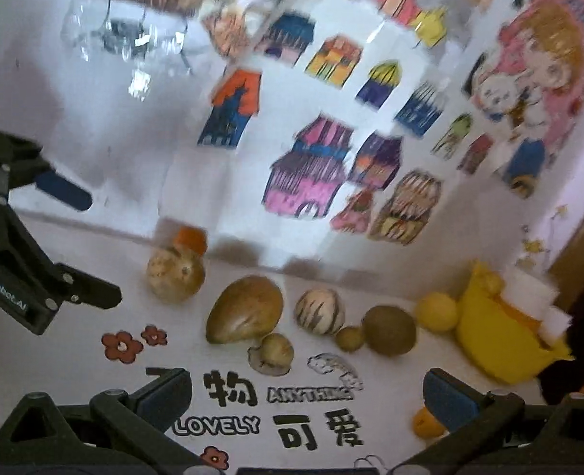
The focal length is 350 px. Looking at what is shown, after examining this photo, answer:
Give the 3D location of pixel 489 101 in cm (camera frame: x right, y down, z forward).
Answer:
(24.5, -18.0, 38.3)

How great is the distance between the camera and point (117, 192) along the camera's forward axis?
1.058 ft

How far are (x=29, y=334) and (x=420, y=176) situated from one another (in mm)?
427

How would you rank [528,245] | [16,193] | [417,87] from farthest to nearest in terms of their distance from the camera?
[528,245]
[417,87]
[16,193]

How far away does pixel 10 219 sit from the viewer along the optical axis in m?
0.152

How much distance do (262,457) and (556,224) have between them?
593 mm

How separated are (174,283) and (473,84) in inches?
15.40

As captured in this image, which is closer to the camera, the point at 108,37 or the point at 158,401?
the point at 158,401

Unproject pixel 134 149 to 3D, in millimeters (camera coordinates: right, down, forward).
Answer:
(-147, -85, 308)

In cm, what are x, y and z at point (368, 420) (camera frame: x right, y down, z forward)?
(6.8, 16.1, 28.4)

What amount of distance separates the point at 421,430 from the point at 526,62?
46.8 cm

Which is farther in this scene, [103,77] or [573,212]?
[573,212]

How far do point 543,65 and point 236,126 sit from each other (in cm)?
42.5

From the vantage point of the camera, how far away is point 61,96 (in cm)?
25.6

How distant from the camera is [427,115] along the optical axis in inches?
14.52

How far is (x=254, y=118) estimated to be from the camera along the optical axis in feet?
1.061

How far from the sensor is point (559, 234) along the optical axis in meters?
0.501

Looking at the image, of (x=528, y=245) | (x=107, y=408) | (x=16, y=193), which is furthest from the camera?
(x=528, y=245)

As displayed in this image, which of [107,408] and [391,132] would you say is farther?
[391,132]

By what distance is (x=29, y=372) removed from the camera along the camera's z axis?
179mm

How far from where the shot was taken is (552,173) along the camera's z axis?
1.598 ft

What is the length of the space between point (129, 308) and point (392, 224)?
31.3cm

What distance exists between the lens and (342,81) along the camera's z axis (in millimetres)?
320
